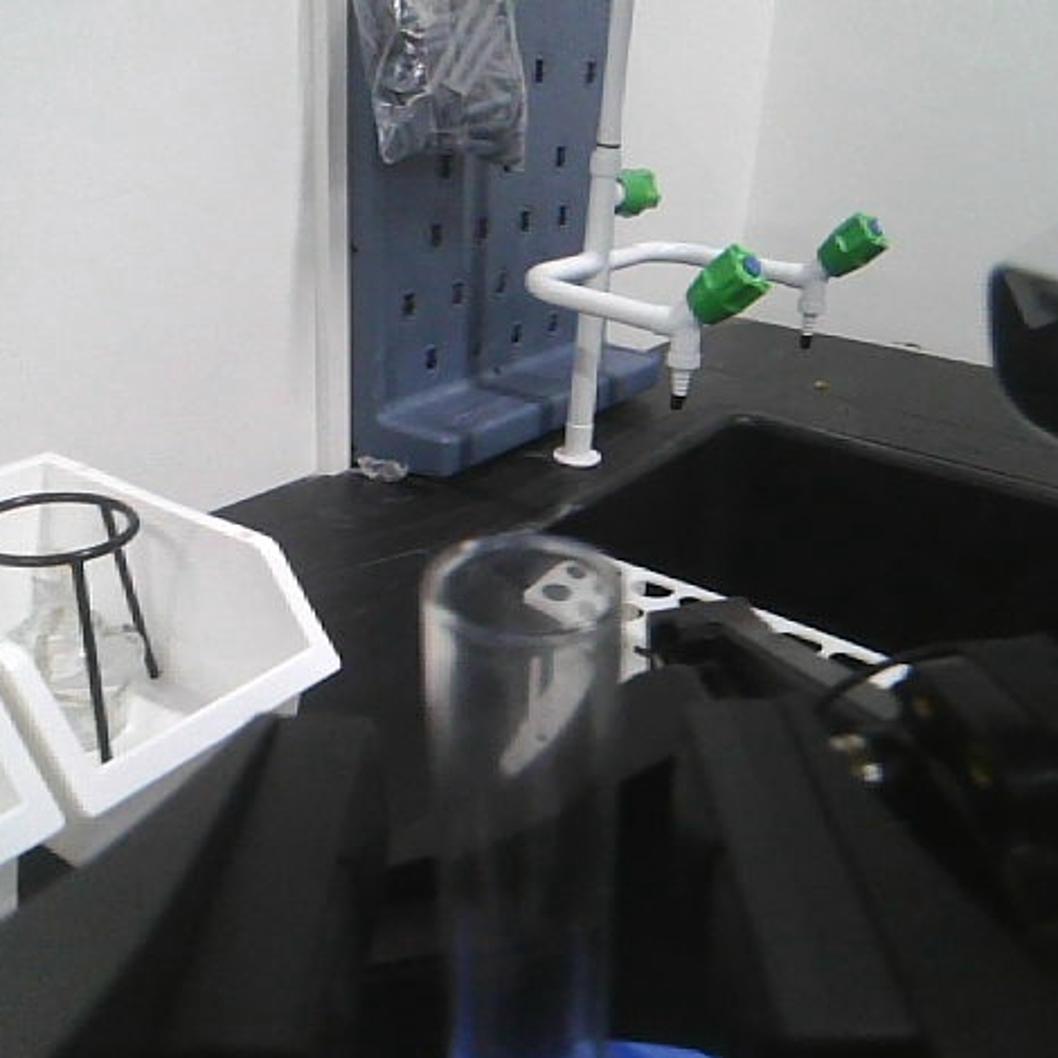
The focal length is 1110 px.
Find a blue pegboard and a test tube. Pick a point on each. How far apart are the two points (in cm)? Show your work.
Blue pegboard: pixel (458, 354), depth ≈ 105.0 cm
Test tube: pixel (518, 606), depth ≈ 11.0 cm
Offset across the image ≈ 16.5 cm
Depth offset = 105.0 − 11.0 = 94.0 cm
Distance = √(offset across the image² + depth offset²) = √(16.5² + 94.0²) = 95.4 cm
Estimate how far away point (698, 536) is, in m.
1.174
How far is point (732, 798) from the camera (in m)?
0.096
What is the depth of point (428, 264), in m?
0.974
